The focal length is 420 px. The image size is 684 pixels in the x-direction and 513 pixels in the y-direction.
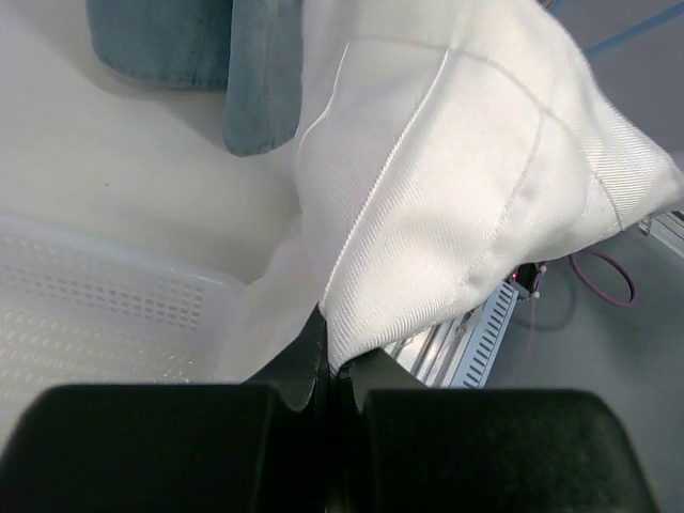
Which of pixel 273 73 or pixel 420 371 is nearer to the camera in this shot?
pixel 273 73

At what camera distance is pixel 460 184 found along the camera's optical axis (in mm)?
108

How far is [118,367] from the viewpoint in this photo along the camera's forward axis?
377 millimetres

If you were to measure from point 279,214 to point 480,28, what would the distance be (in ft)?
1.326

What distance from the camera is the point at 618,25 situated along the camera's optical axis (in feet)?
1.893

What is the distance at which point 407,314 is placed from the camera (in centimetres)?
9.9

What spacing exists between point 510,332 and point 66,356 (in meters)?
0.497

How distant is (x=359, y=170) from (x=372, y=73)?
3.3 cm

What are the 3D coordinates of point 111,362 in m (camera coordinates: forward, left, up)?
(0.377, 0.211, -0.093)

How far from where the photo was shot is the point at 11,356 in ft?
1.169

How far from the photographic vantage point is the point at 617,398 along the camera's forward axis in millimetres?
557

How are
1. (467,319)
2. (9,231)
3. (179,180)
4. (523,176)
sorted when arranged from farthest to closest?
(467,319)
(179,180)
(9,231)
(523,176)

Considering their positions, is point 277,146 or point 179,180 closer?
point 179,180

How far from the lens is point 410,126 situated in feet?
0.351

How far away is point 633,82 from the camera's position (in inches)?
24.35

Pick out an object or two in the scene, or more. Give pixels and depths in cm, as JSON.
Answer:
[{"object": "cloth", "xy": [461, 160], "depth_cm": 10.9}]

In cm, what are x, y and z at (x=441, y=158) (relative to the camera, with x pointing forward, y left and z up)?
(10.6, -2.5, 2.6)

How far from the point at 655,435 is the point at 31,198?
0.806 m
